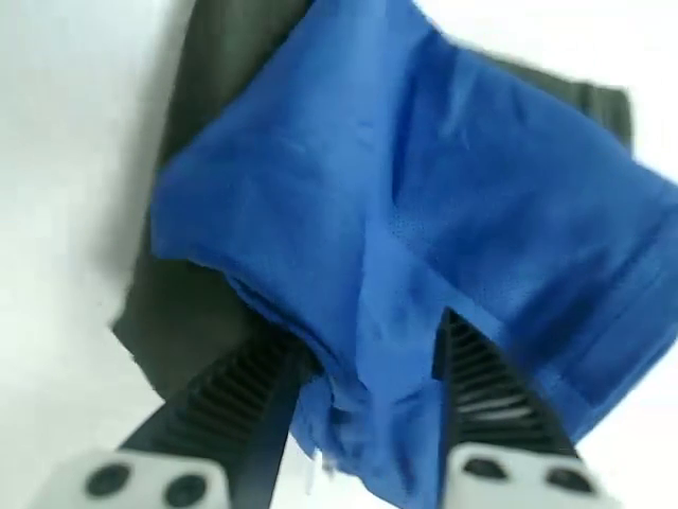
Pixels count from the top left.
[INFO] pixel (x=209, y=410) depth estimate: 9 cm
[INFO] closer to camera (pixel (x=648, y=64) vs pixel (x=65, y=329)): pixel (x=65, y=329)
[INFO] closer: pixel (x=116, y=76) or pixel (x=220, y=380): pixel (x=220, y=380)
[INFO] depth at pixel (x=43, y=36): 17 cm
